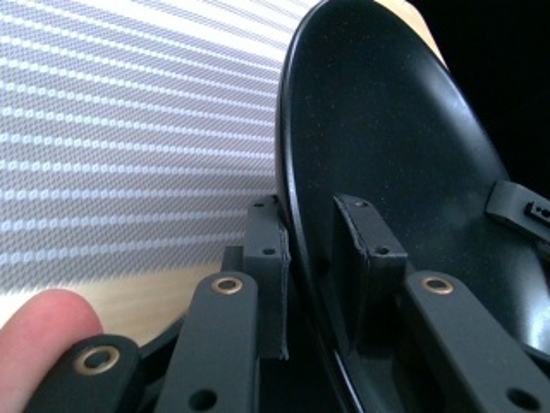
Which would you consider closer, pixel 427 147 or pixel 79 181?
pixel 79 181

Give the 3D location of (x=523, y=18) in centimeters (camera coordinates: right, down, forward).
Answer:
(67.0, -50.8, 99.8)

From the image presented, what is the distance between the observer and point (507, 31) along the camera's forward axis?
1.030 meters

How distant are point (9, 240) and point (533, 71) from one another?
1.260m

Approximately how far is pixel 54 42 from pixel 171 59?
0.064m

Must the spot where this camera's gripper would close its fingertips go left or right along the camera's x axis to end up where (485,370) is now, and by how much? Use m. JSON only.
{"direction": "right", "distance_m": 0.018}

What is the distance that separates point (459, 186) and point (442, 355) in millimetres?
163

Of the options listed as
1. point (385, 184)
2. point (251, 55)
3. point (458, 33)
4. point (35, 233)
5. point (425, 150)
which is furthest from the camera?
point (458, 33)

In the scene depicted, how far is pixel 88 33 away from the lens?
19.6 cm

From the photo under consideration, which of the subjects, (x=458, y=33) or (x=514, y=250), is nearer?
(x=514, y=250)

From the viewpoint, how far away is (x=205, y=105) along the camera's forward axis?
0.228 metres

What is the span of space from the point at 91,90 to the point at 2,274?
0.097 m

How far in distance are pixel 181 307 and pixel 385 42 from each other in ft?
0.529

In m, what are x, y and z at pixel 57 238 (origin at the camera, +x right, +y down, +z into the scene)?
(-0.087, 0.013, 0.149)

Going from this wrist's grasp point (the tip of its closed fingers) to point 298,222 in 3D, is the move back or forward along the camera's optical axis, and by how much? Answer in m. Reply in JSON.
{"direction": "back", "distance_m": 0.027}

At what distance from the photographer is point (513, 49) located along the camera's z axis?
1035 millimetres

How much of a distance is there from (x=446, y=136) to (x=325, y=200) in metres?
0.115

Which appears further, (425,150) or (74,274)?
(425,150)

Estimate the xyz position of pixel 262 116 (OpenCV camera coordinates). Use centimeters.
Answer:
(-0.9, -6.2, 25.8)

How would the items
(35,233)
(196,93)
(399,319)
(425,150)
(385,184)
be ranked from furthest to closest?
1. (196,93)
2. (425,150)
3. (385,184)
4. (35,233)
5. (399,319)

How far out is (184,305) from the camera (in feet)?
0.561

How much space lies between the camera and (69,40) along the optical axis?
0.614 feet

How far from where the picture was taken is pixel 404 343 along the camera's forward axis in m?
0.071

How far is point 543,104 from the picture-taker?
3.364 feet

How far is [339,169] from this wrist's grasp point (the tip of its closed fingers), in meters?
0.039

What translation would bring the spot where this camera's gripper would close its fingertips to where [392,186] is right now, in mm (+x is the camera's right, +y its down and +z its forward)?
(44, -16, 55)

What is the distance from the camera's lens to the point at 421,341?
0.062 metres
